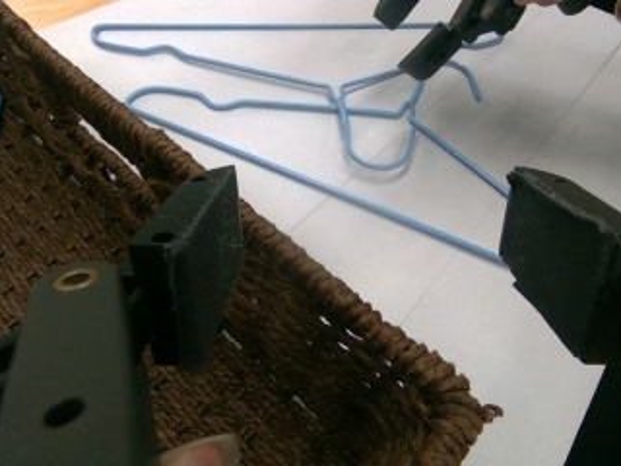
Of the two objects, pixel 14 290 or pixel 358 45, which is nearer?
pixel 14 290

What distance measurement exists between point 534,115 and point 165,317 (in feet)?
1.225

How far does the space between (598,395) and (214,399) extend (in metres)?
0.216

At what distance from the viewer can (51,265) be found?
9.98 inches

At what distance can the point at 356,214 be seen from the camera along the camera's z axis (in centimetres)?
28.7

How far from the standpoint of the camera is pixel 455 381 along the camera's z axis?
10.8 cm

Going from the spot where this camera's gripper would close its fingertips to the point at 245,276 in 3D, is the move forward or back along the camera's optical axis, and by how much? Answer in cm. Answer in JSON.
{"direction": "forward", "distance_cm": 5.9}

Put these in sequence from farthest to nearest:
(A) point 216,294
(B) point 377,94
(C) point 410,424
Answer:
(B) point 377,94, (C) point 410,424, (A) point 216,294

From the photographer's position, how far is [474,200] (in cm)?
29.9

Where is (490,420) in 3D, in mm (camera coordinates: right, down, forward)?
(46, 48, 105)

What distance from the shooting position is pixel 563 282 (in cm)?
8.3

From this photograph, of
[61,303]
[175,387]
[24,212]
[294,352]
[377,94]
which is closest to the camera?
[61,303]

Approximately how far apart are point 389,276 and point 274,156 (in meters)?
0.124

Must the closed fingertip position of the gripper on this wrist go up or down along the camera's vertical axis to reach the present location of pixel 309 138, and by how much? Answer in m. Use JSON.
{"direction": "up", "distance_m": 0.067}

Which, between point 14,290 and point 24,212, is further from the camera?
point 24,212

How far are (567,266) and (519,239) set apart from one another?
1.9 cm

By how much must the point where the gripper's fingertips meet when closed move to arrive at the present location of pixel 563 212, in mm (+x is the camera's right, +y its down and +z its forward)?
(39, 0, -24)

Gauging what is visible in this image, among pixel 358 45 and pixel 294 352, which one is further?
pixel 358 45

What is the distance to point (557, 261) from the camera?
0.085 meters

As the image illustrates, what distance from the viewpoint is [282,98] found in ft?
1.146

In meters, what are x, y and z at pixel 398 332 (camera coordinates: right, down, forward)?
(0.025, 0.028, 0.116)

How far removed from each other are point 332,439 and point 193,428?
0.068 metres

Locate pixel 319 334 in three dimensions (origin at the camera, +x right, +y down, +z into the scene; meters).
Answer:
(0.003, 0.035, 0.146)

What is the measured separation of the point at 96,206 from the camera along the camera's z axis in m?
0.276

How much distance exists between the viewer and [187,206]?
9.0cm

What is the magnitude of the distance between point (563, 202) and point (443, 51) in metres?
0.221

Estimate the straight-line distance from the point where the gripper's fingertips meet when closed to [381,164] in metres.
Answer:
0.216
